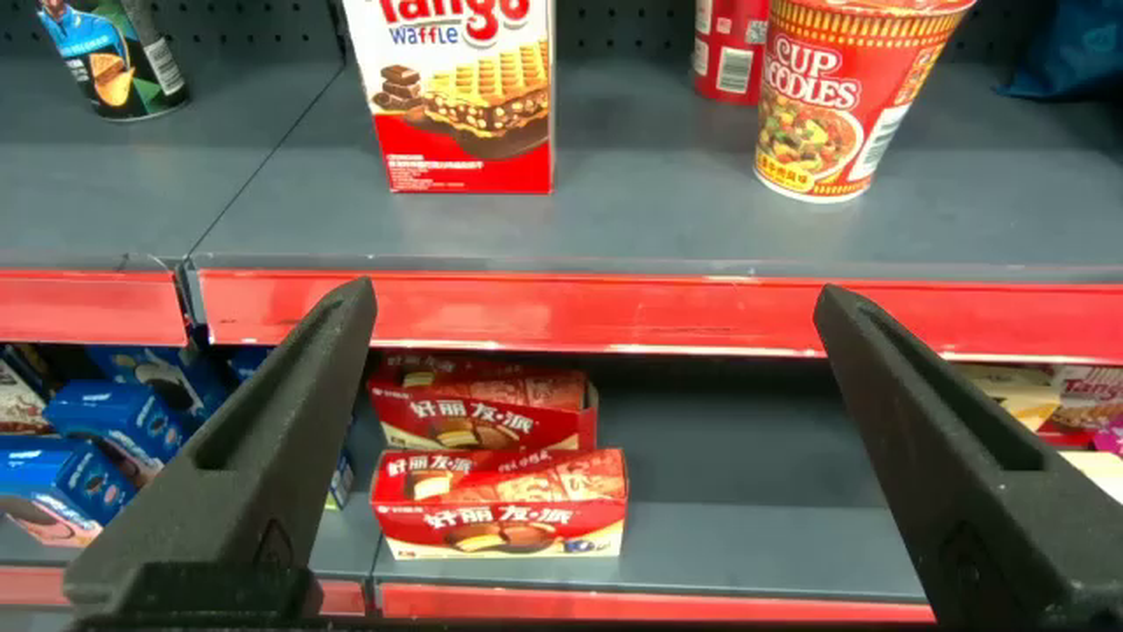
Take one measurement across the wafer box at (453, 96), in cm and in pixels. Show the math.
Actual size ~ 10.2 cm
Edge pixels: (365, 96), (553, 96)
Apparent size = 553 - 365 = 188 px
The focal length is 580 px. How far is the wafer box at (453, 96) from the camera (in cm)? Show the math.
Distance from the camera = focal length * actual size / apparent size = 580 * 10.2 / 188 = 31.5 cm
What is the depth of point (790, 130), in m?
0.309
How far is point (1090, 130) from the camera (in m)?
0.390
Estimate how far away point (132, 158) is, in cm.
38.7
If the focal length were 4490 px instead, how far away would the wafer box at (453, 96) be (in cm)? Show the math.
Distance from the camera = focal length * actual size / apparent size = 4490 * 10.2 / 188 = 243.6 cm
